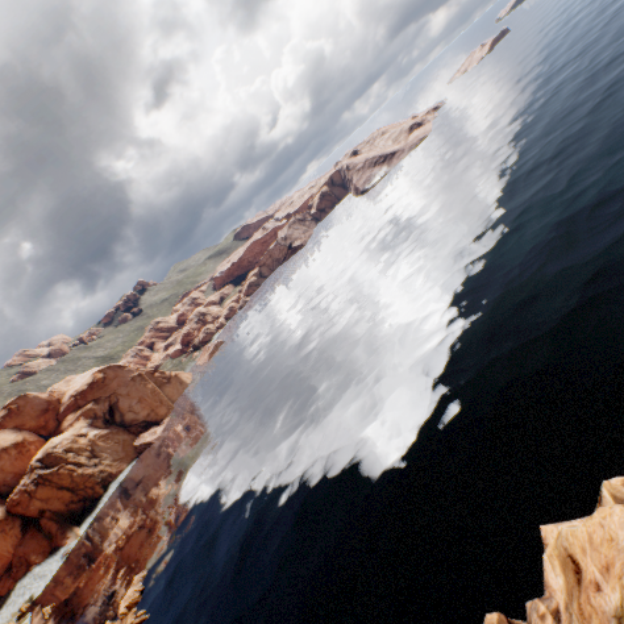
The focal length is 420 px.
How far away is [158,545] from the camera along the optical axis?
54127mm

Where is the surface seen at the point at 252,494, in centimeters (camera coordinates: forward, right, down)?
(4693, -677, 2098)

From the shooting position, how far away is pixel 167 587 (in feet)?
146

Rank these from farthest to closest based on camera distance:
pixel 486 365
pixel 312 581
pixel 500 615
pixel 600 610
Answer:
pixel 486 365, pixel 312 581, pixel 500 615, pixel 600 610

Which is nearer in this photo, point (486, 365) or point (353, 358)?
point (486, 365)

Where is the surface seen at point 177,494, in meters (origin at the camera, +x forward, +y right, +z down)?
(62.90, -20.45, 27.98)

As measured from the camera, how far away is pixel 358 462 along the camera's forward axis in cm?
3763

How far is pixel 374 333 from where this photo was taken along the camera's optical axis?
55.9 metres

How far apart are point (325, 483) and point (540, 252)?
31.4 meters

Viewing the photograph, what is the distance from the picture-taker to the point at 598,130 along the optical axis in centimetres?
5392

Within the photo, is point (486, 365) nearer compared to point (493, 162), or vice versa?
point (486, 365)

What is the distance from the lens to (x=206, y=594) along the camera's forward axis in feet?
128

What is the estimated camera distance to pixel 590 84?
68.2 m

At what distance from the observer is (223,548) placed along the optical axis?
42.8m

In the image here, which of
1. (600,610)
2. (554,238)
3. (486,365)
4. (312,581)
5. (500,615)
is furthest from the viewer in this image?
(554,238)

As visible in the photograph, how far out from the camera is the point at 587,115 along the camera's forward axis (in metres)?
60.0

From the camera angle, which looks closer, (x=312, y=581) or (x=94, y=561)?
(x=312, y=581)

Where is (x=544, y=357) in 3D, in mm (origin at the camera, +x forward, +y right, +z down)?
(31363, 17740, 3555)

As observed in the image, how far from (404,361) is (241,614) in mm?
27960

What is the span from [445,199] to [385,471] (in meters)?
57.3

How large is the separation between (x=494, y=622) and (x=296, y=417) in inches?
1684

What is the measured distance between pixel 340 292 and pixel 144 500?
1990 inches

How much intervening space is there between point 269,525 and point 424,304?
30.8 metres
